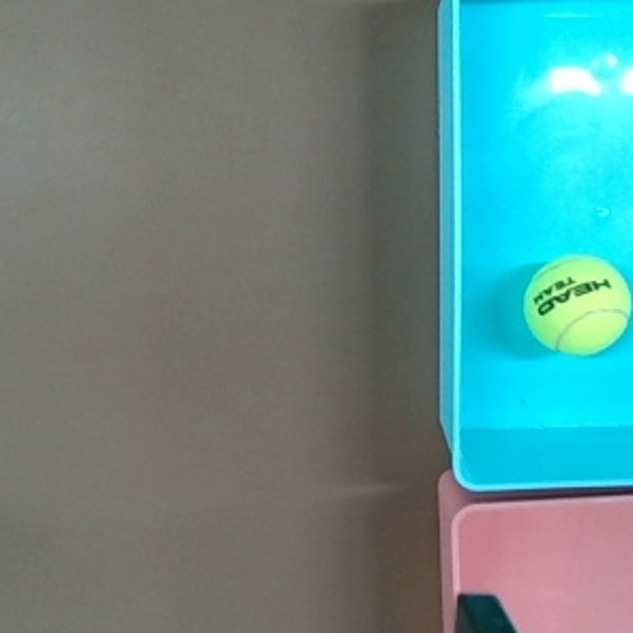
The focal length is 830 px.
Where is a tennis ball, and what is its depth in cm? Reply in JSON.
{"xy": [576, 295], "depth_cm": 51.8}
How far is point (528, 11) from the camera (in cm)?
55.9
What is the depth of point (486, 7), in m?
0.559
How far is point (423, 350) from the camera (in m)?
0.586
